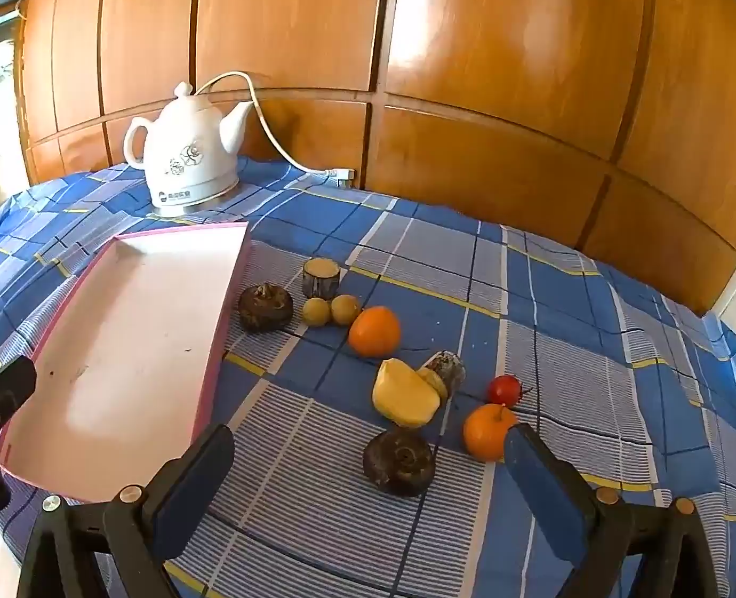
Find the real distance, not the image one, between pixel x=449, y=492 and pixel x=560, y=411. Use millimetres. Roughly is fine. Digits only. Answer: 128
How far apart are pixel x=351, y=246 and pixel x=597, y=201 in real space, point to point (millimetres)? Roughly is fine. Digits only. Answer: 399
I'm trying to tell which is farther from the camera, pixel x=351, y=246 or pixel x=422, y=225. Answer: pixel x=422, y=225
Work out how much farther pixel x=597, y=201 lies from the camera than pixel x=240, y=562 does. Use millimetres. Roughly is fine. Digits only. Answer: 289
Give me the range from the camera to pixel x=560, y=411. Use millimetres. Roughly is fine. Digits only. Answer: 232
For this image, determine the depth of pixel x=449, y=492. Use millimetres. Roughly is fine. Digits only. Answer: 177
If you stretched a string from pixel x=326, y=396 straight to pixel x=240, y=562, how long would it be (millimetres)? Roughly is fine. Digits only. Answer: 130
